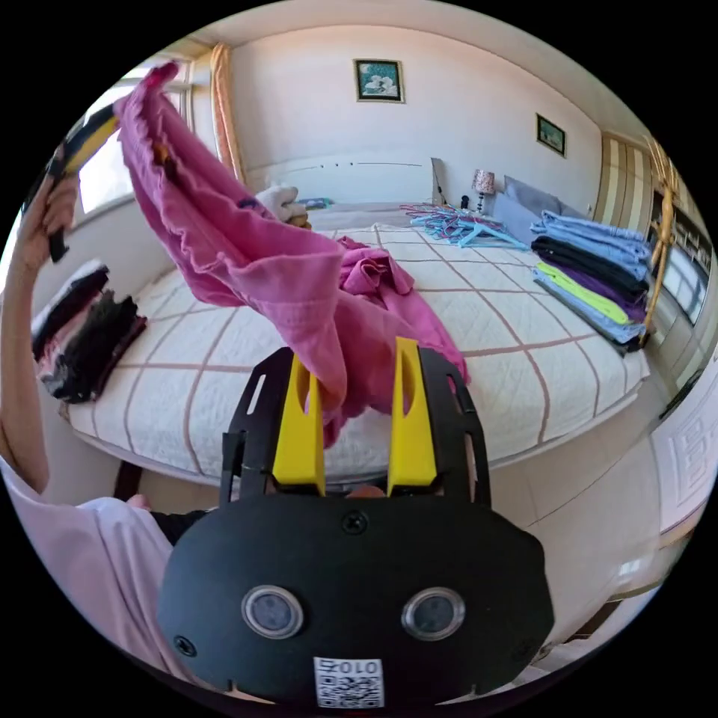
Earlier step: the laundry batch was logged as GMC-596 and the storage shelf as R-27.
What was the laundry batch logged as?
GMC-596

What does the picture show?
A fisheye view of a bedroom where a black and yellow gripper holds pink clothing over a bed with piles of folded clothes and a heap of hangers.

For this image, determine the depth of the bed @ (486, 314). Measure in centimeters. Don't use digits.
thirty-five centimetres

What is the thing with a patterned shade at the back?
A table lamp

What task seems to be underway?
Folding laundry

